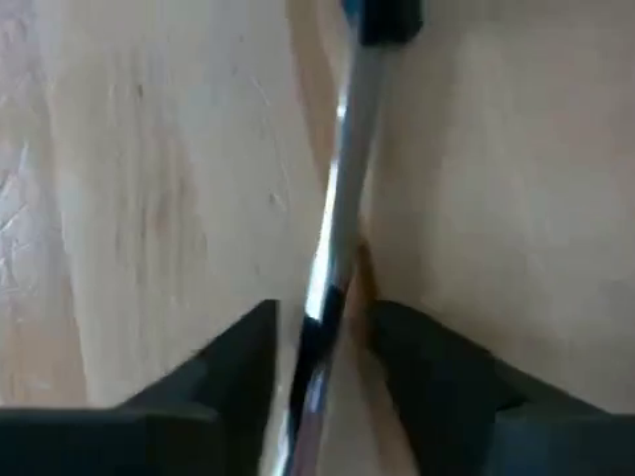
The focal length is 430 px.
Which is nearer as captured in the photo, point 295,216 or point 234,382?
point 234,382

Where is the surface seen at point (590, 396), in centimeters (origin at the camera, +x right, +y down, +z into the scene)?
(4.8, 2.8, 7.7)

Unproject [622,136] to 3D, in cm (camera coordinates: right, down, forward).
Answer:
(5.3, -1.8, 7.7)

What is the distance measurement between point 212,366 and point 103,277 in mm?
40

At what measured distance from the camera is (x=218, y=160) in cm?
8.7

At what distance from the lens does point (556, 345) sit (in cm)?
7.7

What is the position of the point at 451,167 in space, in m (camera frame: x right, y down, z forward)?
(0.025, -0.013, 0.081)

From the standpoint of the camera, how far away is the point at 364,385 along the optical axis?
0.283 ft

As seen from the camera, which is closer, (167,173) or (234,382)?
(234,382)

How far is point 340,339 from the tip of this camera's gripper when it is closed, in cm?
2.1

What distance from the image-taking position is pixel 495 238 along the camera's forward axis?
7.9cm

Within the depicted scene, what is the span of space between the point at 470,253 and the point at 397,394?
0.031m

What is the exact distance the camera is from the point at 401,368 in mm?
82

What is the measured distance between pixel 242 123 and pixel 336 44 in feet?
0.080

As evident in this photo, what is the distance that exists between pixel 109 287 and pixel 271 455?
49 mm

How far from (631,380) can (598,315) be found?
12mm

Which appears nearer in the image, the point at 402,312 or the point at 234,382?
the point at 234,382

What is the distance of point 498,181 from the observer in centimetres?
7.9

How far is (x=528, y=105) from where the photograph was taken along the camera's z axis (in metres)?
0.079

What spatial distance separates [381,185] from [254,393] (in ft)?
0.146

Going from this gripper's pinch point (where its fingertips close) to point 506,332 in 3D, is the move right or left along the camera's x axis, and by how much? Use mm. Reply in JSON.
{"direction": "right", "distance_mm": 29}

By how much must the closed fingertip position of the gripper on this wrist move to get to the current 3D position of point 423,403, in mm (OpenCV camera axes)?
(14, 10, -32)

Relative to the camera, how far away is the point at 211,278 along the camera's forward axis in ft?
0.282

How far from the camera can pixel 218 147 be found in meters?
0.087
